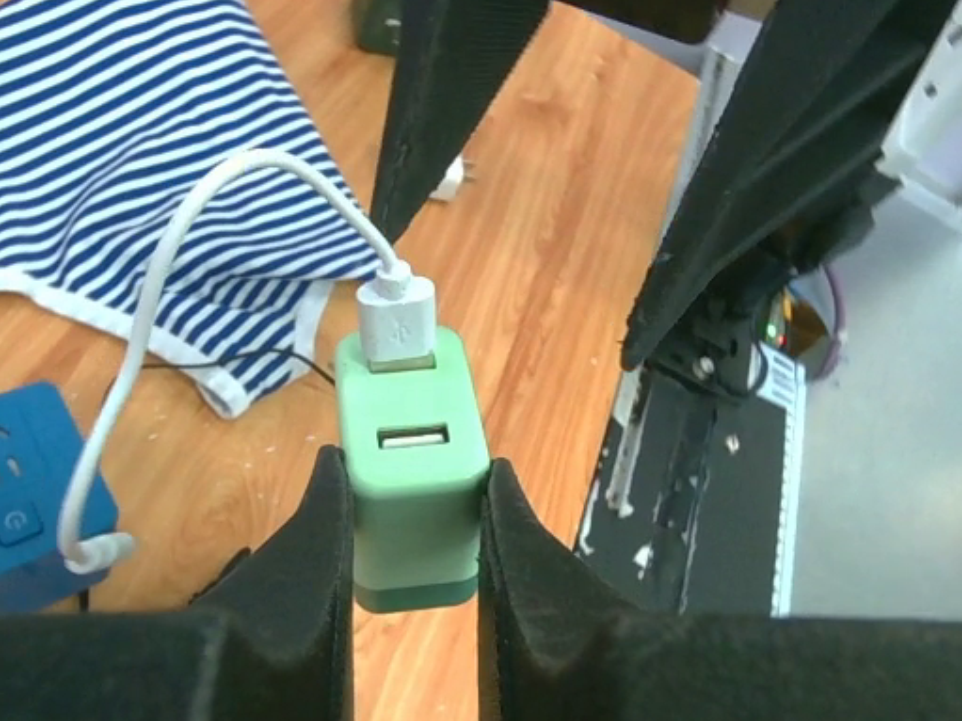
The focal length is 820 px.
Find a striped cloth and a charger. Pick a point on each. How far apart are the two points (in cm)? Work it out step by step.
Striped cloth: pixel (32, 153), depth ≈ 41.6 cm
Charger: pixel (415, 448), depth ≈ 14.0 cm
Gap across the image ≈ 23.7 cm
Depth gap = 41.6 - 14.0 = 27.6 cm
Distance = √(gap across the image² + depth gap²) = √(23.7² + 27.6²) = 36.4 cm
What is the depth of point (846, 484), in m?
0.519
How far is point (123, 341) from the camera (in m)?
0.394
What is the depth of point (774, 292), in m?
0.537
